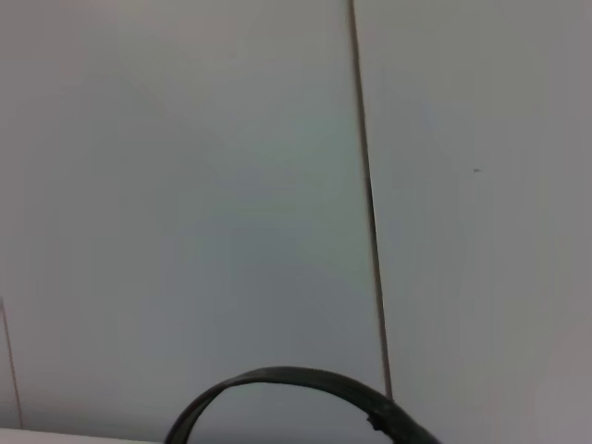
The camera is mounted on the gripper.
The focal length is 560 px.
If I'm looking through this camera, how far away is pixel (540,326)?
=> 38.3 centimetres
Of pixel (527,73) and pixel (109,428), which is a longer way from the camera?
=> pixel (109,428)
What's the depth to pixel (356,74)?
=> 40.0 centimetres
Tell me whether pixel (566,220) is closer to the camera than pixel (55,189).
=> yes
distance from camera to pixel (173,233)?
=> 48.7 centimetres
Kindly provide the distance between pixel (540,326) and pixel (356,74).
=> 21.5 centimetres
